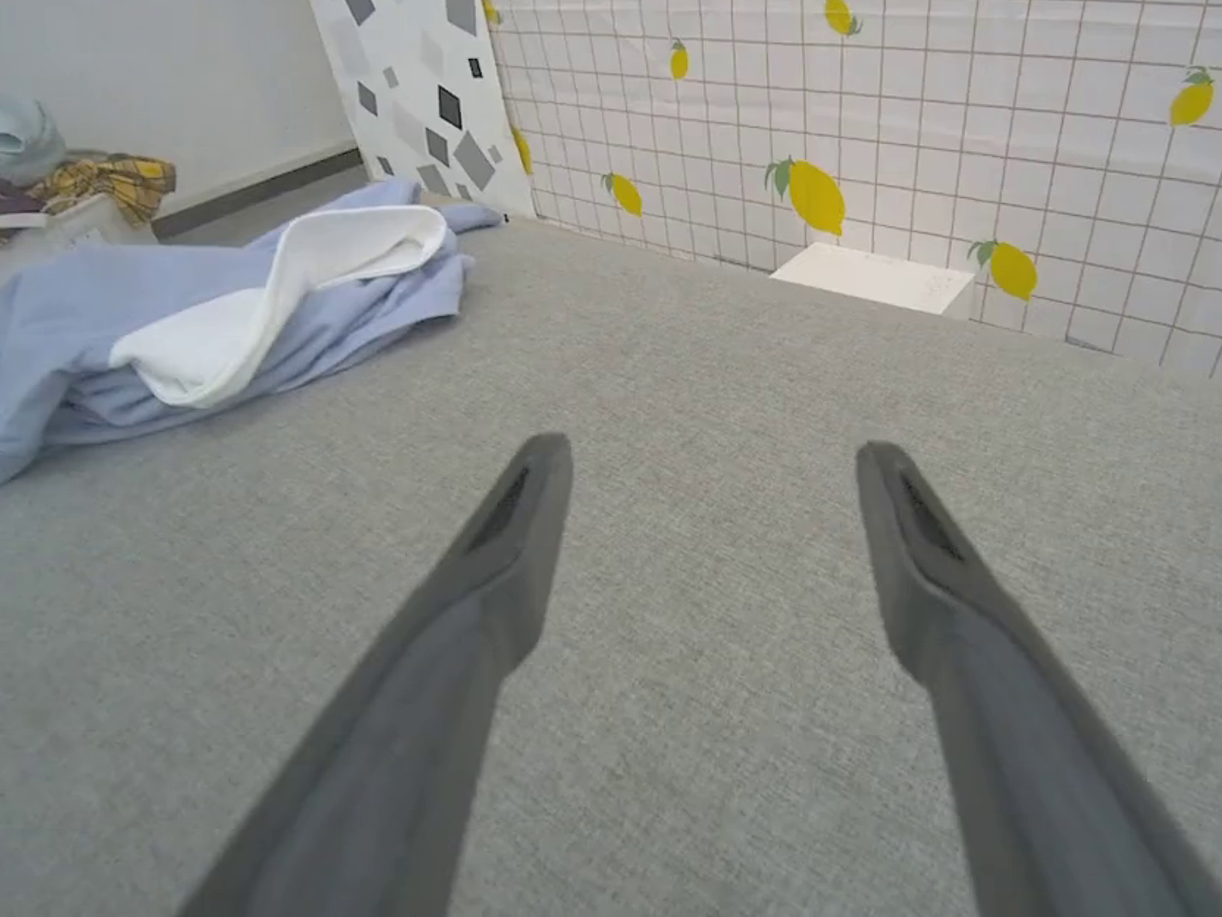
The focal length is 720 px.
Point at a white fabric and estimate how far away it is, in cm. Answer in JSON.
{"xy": [196, 351], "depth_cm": 31.5}
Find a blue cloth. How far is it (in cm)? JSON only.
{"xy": [0, 391], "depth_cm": 31.1}
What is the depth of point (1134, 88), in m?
0.670
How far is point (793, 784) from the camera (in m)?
0.176
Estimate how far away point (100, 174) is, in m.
1.224
